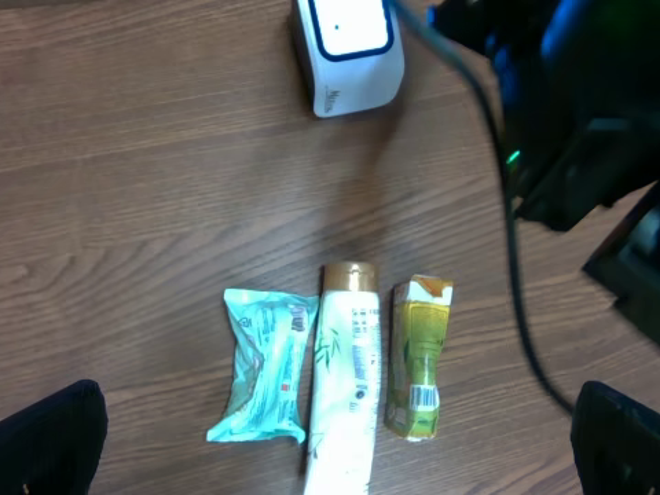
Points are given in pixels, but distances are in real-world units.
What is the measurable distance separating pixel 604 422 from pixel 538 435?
40.7cm

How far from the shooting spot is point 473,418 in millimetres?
419

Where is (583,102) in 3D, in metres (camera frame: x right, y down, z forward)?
(0.086, -0.049, 0.150)

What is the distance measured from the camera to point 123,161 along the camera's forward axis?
0.42 metres

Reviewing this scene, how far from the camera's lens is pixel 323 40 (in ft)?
1.31

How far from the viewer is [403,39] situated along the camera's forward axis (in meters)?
0.49

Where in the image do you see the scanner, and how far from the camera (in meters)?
(347, 54), 0.404 meters

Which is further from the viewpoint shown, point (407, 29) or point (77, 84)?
point (407, 29)

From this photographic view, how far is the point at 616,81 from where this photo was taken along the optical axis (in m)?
0.14

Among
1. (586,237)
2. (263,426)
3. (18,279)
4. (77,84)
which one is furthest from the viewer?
(586,237)

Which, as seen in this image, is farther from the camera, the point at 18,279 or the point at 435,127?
the point at 435,127

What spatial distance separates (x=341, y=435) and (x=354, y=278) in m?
0.13

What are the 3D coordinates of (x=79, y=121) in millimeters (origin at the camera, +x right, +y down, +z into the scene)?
(-239, -120, 424)

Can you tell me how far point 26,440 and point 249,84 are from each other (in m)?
0.43

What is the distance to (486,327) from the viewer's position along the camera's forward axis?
0.44m

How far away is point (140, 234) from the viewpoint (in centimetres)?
41.0

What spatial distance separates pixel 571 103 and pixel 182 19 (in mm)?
427

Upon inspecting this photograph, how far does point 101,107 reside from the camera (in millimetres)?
429
